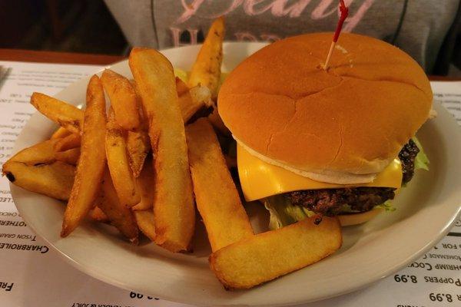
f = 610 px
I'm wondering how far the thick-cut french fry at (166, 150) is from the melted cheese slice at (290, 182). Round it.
0.07 m
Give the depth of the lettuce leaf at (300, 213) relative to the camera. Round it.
0.33 m
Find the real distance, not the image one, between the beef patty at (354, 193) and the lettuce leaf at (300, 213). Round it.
0.03 m
